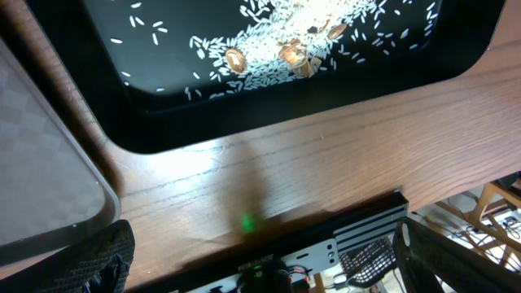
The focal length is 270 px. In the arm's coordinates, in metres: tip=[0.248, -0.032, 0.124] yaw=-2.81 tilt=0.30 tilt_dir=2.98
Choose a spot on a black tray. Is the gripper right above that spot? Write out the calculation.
Black tray: at (152, 122)
Going straight down, the gripper lands at: (214, 100)
Gap right in the image ≈ -0.048 m
Gap up in the image ≈ -0.012 m
Image right, in the arm's axes = (cos(yaw), sin(yaw)) = (cos(-2.81), sin(-2.81)) = (-0.946, -0.326)
Image up, in the arm's axes = (-sin(yaw), cos(yaw)) = (0.326, -0.946)
Move = gap right × image right + gap up × image up = -0.048 × (-0.946, -0.326) + (-0.012) × (0.326, -0.946) = (0.041, 0.027) m
New position = tip + move = (0.248, -0.032) + (0.041, 0.027) = (0.289, -0.005) m
Distance to move = √(0.041² + 0.027²) = 0.049 m
Lined up (within 0.02 m)? 0.049 ≥ 0.02, so no
